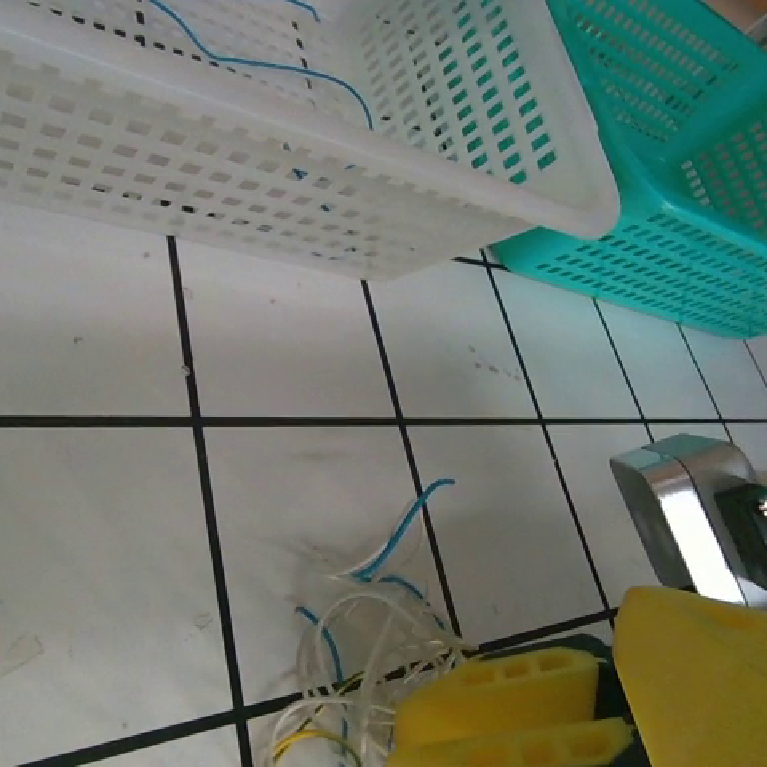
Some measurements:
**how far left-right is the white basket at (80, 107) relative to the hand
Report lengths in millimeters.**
Left: 59 millimeters.

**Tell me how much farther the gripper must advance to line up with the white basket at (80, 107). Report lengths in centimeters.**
11.7 centimeters.

